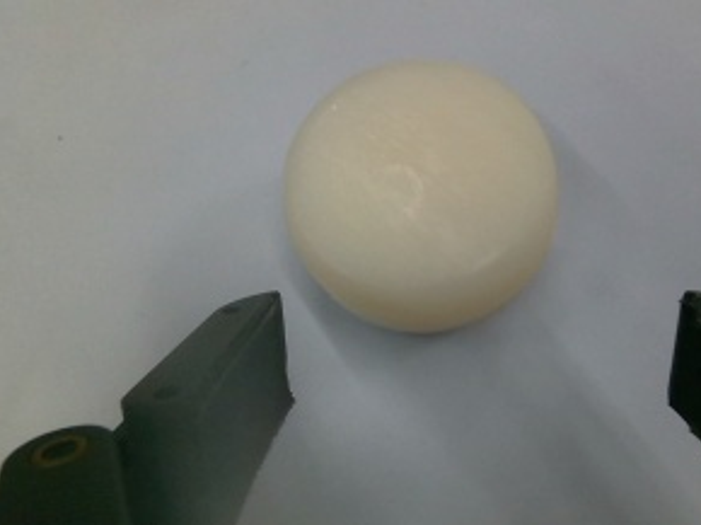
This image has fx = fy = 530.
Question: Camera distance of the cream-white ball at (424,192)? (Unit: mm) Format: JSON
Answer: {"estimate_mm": 119}

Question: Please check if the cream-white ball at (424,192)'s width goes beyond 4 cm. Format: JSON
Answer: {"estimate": true}

